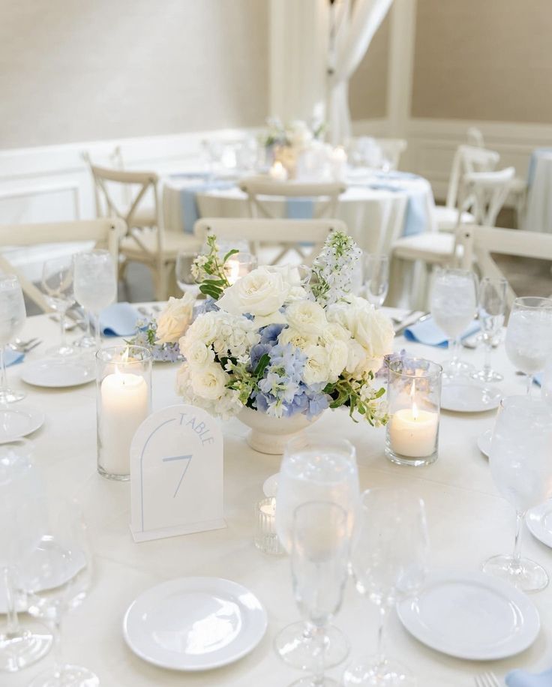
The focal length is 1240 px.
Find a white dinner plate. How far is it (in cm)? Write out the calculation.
Pixel: (195, 624)
Edge pixels: (123, 628), (265, 618)
Apparent size = √((265 − 123)² + (628 − 618)²) = 142 px
True size ≈ 15.8 cm
Depth = focal length × true size ÷ apparent size = 1240 × 15.8 ÷ 142 = 138.0 cm
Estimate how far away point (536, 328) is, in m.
1.889
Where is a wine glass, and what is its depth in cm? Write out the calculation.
Pixel: (295, 491)
Edge pixels: (306, 669), (319, 442)
Apparent size = √((319 − 306)² + (669 − 442)²) = 227 px
True size ≈ 24.0 cm
Depth = focal length × true size ÷ apparent size = 1240 × 24.0 ÷ 227 = 131.1 cm
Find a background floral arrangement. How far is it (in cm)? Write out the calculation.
Pixel: (280, 340)
Edge pixels: (157, 333), (391, 344)
Apparent size = √((391 − 157)² + (344 − 333)²) = 234 px
True size ≈ 31.0 cm
Depth = focal length × true size ÷ apparent size = 1240 × 31.0 ÷ 234 = 164.3 cm
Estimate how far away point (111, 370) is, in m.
1.674
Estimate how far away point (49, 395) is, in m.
2.006
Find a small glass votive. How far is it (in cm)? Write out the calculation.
Pixel: (120, 404)
Edge pixels: (112, 478), (127, 346)
Apparent size = √((127 − 112)² + (478 − 346)²) = 133 px
True size ≈ 17.9 cm
Depth = focal length × true size ÷ apparent size = 1240 × 17.9 ÷ 133 = 166.9 cm
